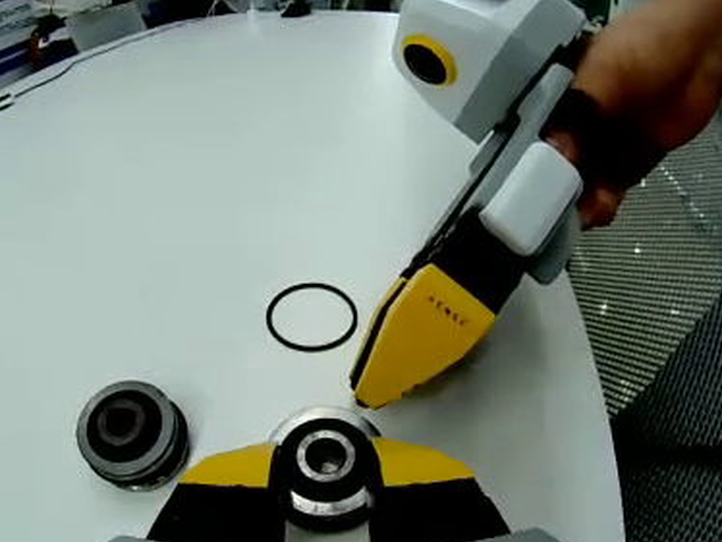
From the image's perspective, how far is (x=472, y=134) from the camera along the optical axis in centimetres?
18.2

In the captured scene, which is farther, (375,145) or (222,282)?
(375,145)

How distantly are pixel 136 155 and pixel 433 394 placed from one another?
0.334m

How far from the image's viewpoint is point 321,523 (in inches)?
4.48

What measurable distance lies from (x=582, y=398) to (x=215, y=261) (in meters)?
0.206

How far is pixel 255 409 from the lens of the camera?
0.156 metres

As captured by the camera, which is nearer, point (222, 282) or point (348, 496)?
point (348, 496)

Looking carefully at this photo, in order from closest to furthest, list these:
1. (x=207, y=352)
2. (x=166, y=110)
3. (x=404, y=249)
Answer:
1. (x=207, y=352)
2. (x=404, y=249)
3. (x=166, y=110)

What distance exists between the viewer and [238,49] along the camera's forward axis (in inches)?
28.50

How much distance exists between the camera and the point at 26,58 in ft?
5.155

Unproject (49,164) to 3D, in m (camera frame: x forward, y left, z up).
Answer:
(0.325, 0.323, 0.110)

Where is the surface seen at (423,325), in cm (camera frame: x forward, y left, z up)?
(12.5, -2.0, -1.7)

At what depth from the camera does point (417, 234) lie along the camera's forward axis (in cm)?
25.2

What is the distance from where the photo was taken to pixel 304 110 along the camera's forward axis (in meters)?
0.417

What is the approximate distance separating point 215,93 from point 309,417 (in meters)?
0.475

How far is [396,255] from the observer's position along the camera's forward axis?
0.236 meters

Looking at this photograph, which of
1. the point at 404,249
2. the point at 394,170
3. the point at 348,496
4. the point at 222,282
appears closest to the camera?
the point at 348,496

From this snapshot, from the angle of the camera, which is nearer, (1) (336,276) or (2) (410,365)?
(2) (410,365)

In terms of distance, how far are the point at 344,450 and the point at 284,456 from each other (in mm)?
20

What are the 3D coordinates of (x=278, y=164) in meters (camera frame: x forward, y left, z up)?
(0.316, 0.065, 0.085)

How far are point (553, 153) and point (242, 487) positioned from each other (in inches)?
4.83

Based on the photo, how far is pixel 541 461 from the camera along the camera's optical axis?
0.142m

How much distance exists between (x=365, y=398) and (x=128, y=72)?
0.787 m
